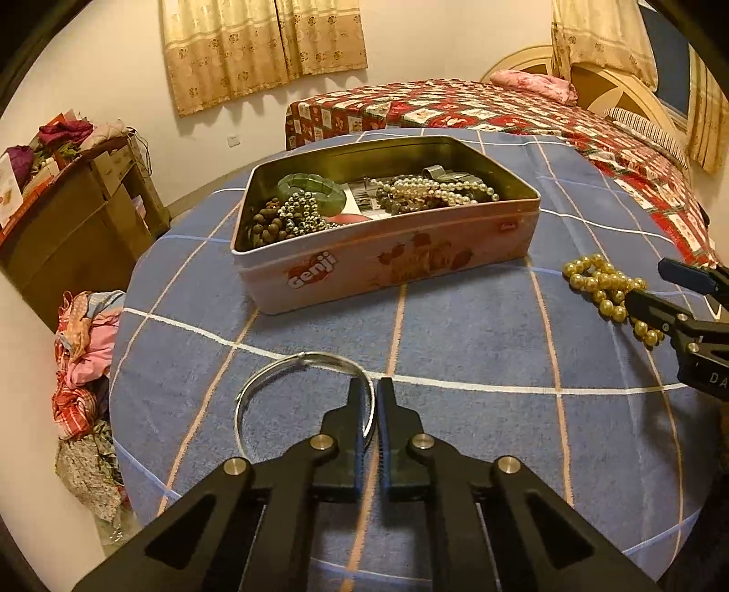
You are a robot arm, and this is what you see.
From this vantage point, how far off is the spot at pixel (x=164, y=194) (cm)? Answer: 156.5
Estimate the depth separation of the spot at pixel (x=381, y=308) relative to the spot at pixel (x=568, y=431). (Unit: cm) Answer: 6.2
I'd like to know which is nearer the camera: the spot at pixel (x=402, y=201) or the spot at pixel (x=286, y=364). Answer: spot at pixel (x=286, y=364)
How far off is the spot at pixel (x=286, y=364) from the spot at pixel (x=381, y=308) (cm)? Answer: 6.3
